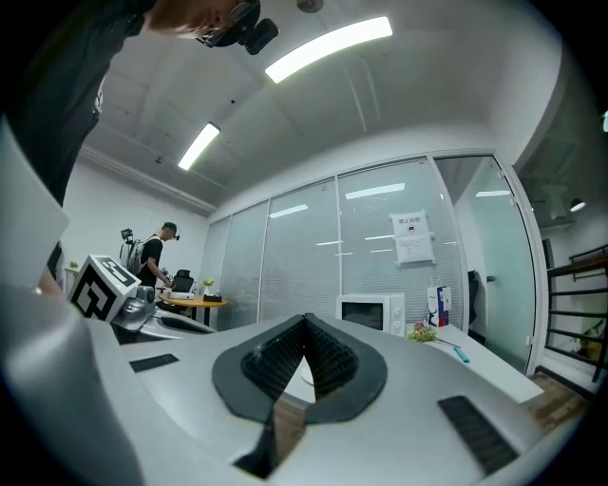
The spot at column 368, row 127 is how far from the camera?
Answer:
1605 millimeters
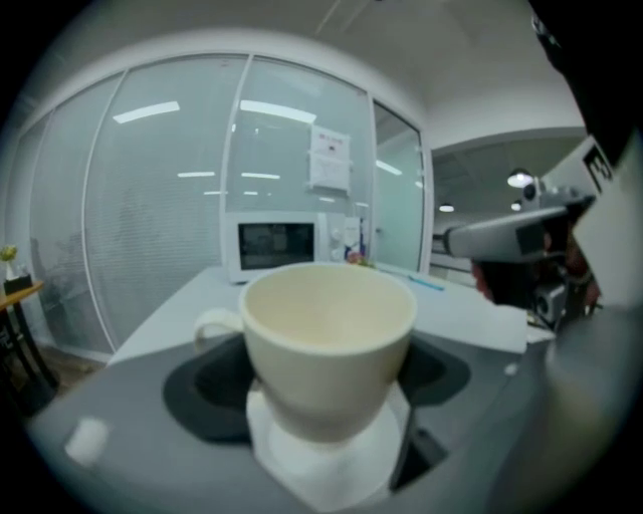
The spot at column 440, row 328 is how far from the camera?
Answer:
248 millimeters
